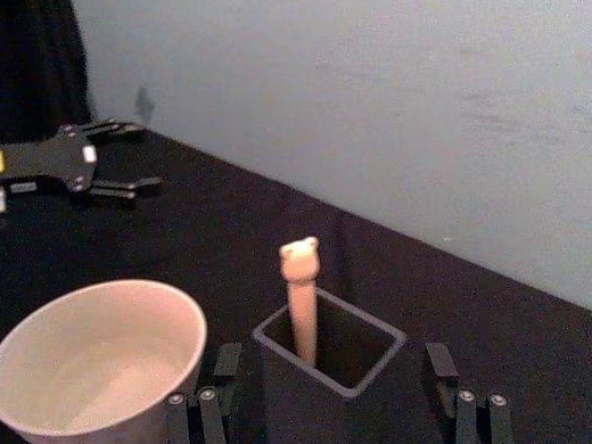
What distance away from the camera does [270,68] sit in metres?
0.61

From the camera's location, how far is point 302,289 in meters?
0.23

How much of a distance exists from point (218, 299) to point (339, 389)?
0.874 feet

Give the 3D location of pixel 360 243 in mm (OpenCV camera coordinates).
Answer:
(76, 25, 530)

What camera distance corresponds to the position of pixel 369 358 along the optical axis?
247 mm

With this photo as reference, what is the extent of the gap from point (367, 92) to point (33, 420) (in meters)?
0.44

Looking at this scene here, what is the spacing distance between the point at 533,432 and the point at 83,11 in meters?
0.99

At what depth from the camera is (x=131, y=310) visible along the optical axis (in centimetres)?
35.7

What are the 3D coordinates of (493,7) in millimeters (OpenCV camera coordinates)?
(178, -193, 392)

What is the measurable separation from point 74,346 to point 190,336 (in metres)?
0.09

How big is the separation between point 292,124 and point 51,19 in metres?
0.60

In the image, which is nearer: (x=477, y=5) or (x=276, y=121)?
(x=477, y=5)

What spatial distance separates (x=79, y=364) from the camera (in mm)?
346

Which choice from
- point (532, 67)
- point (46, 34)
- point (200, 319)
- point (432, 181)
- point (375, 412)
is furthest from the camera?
point (46, 34)

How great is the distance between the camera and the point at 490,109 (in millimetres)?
429

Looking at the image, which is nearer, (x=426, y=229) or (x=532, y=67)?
(x=532, y=67)

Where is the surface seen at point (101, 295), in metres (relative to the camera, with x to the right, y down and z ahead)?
(-0.149, 0.057, 0.351)

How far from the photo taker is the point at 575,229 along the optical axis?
41.8 cm

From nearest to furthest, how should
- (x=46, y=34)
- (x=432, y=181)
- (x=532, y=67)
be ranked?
(x=532, y=67) → (x=432, y=181) → (x=46, y=34)

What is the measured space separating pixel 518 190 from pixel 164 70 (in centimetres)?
60.7

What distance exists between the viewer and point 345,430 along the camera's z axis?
0.680 feet

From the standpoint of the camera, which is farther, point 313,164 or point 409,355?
point 313,164

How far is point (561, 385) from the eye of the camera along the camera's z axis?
1.161ft
